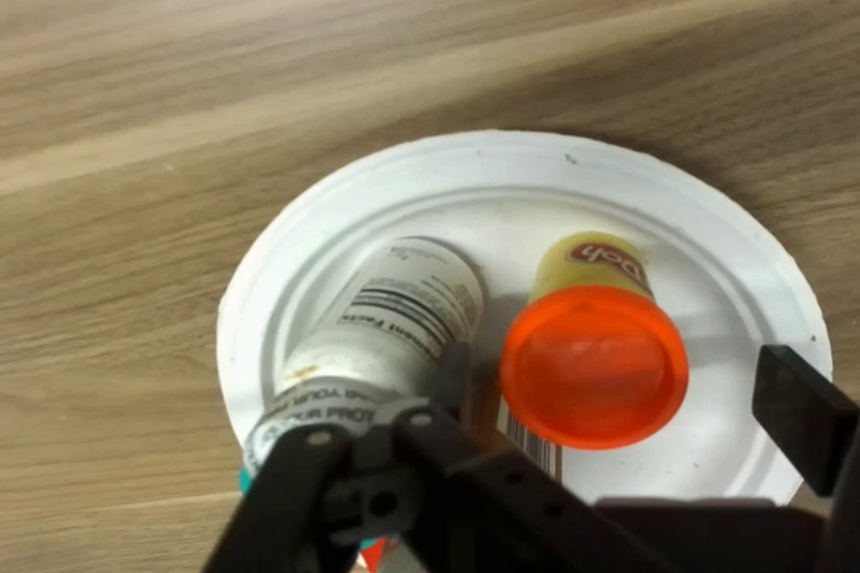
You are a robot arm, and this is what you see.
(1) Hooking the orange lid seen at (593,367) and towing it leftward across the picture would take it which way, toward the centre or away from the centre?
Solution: toward the centre
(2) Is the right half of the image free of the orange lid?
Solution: no
